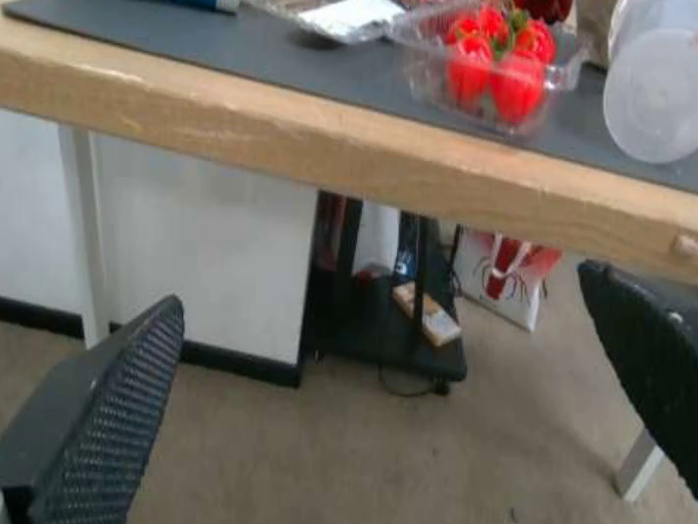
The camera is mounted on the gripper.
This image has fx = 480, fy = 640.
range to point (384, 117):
9.1 in
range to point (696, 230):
8.2 in
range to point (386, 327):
47.3 in
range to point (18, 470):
2.8 in
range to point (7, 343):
40.2 in
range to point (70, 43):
8.5 in
